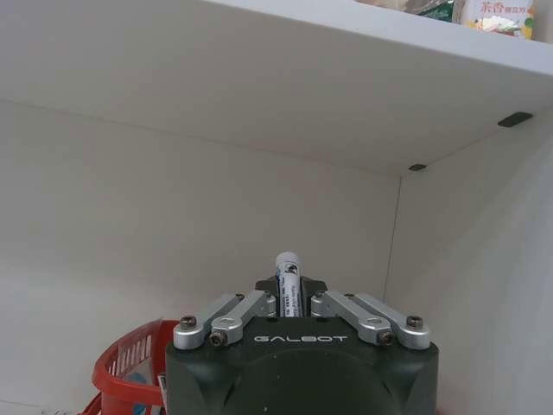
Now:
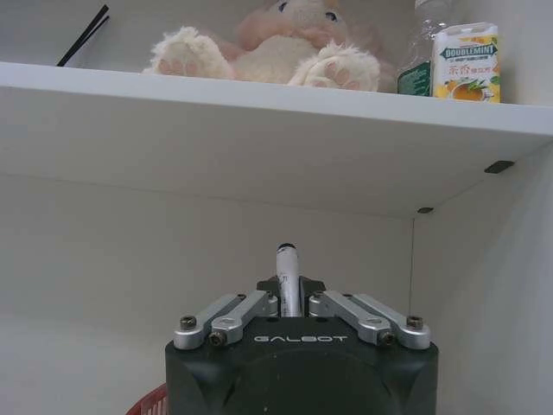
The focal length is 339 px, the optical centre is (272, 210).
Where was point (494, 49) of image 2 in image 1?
out of view
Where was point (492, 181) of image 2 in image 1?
[501, 136]
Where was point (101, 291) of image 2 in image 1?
[64, 228]
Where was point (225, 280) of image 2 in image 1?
[203, 225]
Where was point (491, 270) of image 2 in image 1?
[488, 226]
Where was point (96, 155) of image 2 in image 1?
[65, 66]
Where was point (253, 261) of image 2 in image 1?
[234, 207]
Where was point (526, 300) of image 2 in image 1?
[527, 254]
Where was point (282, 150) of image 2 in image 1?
[289, 78]
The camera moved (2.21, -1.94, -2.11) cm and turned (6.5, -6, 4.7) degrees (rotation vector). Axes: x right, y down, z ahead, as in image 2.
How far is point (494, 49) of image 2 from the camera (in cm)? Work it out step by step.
Match in image 1: out of view, so can't triangulate
Depth ≈ 23.1 cm
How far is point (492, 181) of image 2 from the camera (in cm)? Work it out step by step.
Match in image 1: (501, 136)
Lens distortion: small
With the camera's turn undone = (501, 136) rotated by (-6.5, 6, -4.7) degrees = (545, 150)
Disparity in x = 545 − 492 = 53 px
Pixels from centre = 545 − 272 = 273 px
Depth = (focal length × move right − pixels from centre × move ahead) / disparity = (339 × 2.21 − 273 × (-2.11)) / 53 = (749.19 − (-576.03)) / 53 = 1325.22 / 53 = 25.0 cm
